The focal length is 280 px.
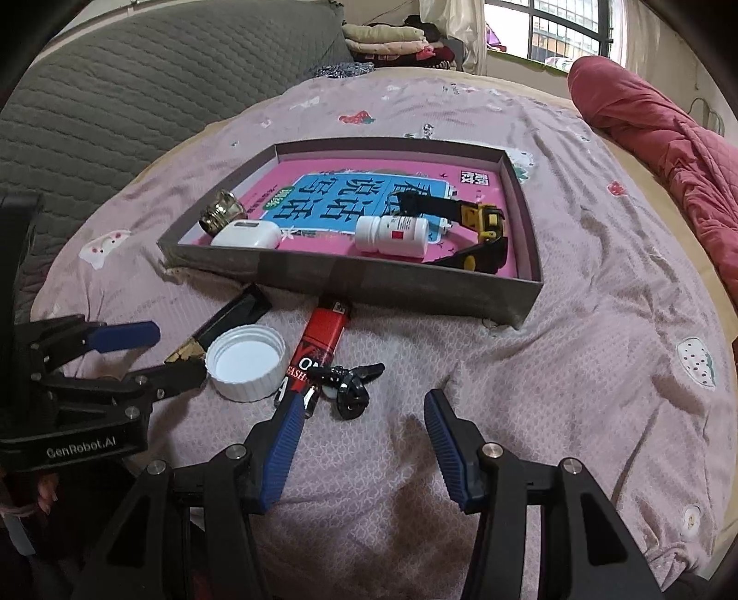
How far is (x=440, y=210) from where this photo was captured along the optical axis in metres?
0.20

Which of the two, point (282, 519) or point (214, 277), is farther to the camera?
point (214, 277)

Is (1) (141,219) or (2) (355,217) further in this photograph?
(1) (141,219)

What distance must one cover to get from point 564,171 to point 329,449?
434 mm

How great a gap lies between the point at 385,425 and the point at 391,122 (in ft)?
1.66

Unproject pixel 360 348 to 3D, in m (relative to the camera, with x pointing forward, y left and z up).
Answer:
(0.171, 0.003, -0.015)

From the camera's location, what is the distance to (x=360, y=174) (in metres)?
0.28

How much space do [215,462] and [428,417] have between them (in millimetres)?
82

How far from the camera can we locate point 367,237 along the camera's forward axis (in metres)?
0.18

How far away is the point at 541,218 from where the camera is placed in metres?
0.23

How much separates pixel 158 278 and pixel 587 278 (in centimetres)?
38.8

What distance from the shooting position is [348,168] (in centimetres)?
30.0

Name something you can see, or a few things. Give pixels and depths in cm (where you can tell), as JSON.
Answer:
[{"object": "shallow grey box", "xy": [378, 282], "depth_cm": 16.2}, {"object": "black hair clip", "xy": [348, 385], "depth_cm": 14.5}, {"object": "grey quilted headboard", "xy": [139, 92]}, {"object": "white jar lid", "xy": [245, 362], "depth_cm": 15.6}, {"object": "red lighter", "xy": [318, 346], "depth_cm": 16.5}]

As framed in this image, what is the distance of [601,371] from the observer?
0.13m

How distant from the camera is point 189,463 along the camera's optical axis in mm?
127

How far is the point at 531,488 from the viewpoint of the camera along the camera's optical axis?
6.1cm

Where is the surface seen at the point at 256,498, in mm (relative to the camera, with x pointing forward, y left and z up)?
(61, 29, -46)

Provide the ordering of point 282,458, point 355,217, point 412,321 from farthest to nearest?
point 355,217, point 412,321, point 282,458
